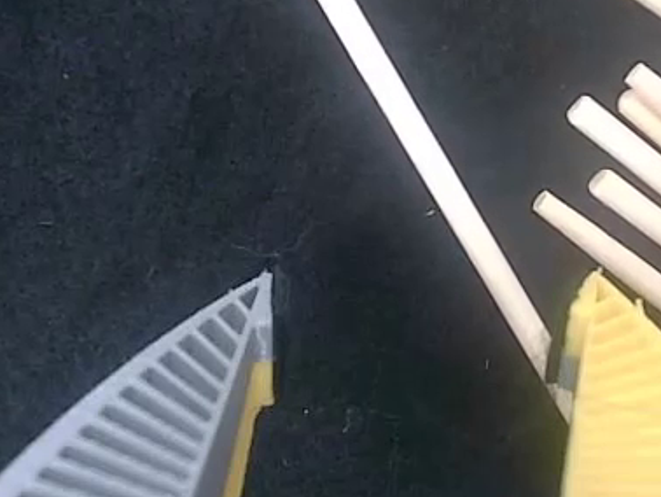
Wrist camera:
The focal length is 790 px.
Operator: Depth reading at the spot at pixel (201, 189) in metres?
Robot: 0.145 m.
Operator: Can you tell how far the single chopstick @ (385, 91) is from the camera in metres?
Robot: 0.142 m.
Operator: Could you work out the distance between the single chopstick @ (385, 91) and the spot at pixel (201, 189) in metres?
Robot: 0.038 m.
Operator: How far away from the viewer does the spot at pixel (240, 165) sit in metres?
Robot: 0.145 m.
